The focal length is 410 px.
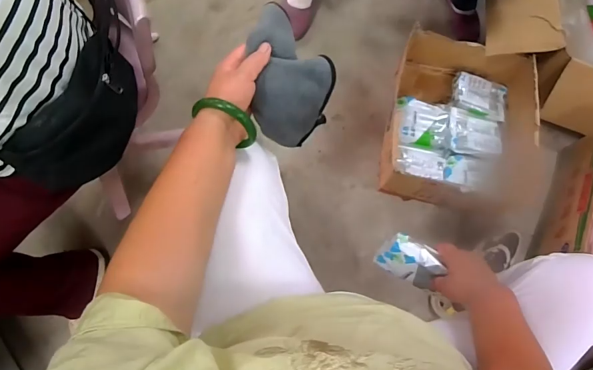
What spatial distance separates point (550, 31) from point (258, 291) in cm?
85.3

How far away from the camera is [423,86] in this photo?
3.267ft

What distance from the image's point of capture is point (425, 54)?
94.7 cm

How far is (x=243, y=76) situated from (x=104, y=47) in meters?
0.24

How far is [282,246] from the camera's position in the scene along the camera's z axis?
51.8 cm

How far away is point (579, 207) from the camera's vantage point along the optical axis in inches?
29.21

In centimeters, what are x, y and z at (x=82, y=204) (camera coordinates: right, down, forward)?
(-50.2, 5.8, 87.3)

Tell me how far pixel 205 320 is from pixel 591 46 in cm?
97.4

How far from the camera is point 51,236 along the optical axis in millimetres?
893

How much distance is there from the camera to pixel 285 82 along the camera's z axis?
48.8cm

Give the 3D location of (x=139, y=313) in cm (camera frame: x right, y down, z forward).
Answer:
(-11.9, 10.0, 28.6)

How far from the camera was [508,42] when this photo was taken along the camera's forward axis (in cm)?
83.8

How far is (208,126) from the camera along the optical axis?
430mm

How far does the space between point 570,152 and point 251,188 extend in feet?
2.88

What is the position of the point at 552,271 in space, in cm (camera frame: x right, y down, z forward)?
(35.0, 13.3, 48.2)

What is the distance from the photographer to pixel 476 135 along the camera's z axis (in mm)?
956
